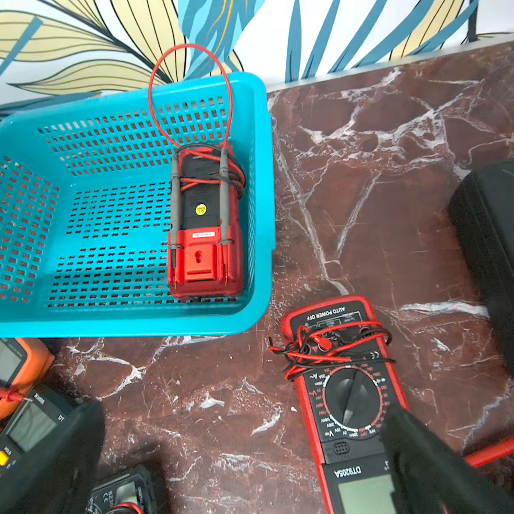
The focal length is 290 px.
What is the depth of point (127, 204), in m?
0.415
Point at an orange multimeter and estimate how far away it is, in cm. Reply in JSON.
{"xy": [9, 363], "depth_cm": 31.8}
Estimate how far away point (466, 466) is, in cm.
6.7
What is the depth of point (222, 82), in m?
0.320
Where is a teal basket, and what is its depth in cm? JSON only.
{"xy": [52, 263], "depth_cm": 40.2}
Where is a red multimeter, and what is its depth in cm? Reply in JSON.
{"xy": [348, 391], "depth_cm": 25.1}
